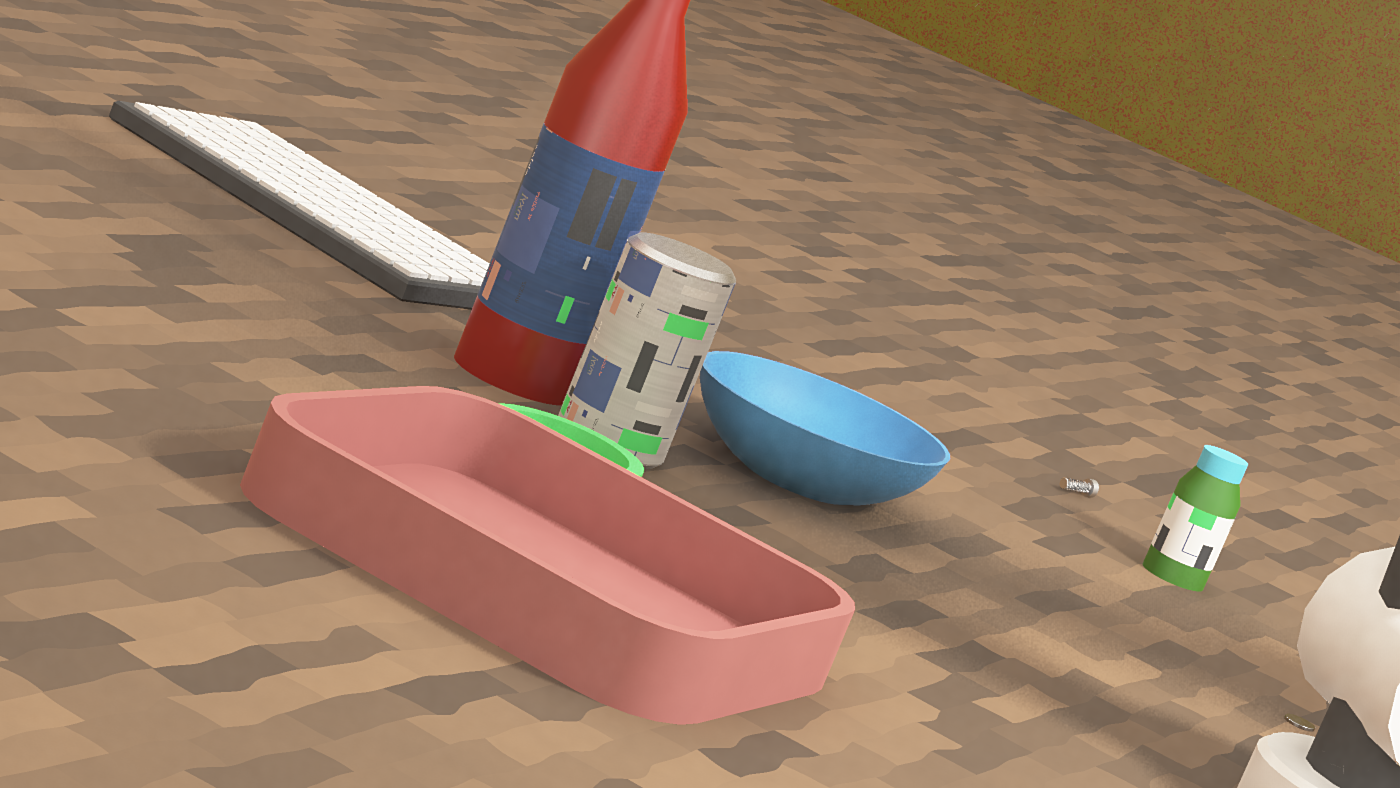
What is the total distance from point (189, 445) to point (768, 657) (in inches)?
12.03

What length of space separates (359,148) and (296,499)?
3.120 feet

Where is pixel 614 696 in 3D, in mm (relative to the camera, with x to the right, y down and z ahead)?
(-38, 136, 1605)

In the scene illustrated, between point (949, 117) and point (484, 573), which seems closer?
point (484, 573)

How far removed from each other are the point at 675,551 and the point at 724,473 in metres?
0.281

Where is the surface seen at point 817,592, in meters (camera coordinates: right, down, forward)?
(0.059, 0.099, 1.778)

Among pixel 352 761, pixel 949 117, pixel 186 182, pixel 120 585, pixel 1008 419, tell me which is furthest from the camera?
pixel 949 117

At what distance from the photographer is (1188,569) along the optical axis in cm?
226.4

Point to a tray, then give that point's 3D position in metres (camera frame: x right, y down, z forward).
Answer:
[564,530], at (-0.070, 0.070, 1.838)

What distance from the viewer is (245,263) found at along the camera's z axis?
6.996ft

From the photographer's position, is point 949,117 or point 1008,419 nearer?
point 1008,419

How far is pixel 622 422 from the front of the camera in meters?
2.009

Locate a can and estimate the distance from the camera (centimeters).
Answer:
(649, 344), 199.8 centimeters

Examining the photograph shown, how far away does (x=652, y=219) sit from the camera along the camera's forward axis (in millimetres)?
2771

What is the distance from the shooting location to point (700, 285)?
6.538 feet

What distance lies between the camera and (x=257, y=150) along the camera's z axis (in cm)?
236.7

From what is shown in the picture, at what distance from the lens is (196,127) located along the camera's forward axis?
7.758 ft

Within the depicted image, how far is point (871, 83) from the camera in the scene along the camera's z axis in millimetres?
4090

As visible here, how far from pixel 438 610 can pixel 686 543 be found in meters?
0.208
